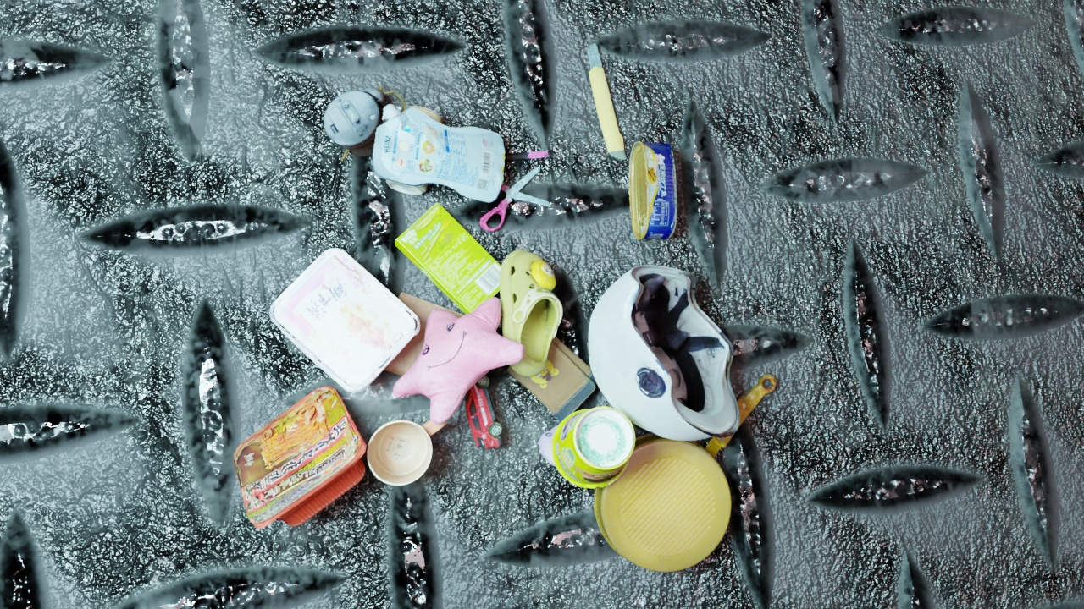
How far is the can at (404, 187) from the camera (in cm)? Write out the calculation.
Endpoints: (414, 105), (404, 194)
Actual size: about 12.9 cm
Size in pixels = sqrt((414 - 404)^2 + (194 - 105)^2) = 90 px
Focal length: about 780 px
Depth = focal length * actual size / size in pixels = 780 * 12.9 / 90 = 111.8 cm
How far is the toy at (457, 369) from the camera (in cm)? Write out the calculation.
Endpoints: (392, 396), (501, 305)
Actual size: about 19.2 cm
Size in pixels = sqrt((501 - 392)^2 + (396 - 305)^2) = 142 px
Depth = focal length * actual size / size in pixels = 780 * 19.2 / 142 = 105.5 cm
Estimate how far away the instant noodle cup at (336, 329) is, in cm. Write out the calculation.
Endpoints: (296, 277), (389, 364)
Actual size: about 17.4 cm
Size in pixels = sqrt((389 - 296)^2 + (364 - 277)^2) = 127 px
Depth = focal length * actual size / size in pixels = 780 * 17.4 / 127 = 106.9 cm
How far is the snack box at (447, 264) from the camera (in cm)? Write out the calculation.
Endpoints: (414, 221), (491, 297)
Actual size: about 15.6 cm
Size in pixels = sqrt((491 - 414)^2 + (297 - 221)^2) = 108 px
Depth = focal length * actual size / size in pixels = 780 * 15.6 / 108 = 112.7 cm
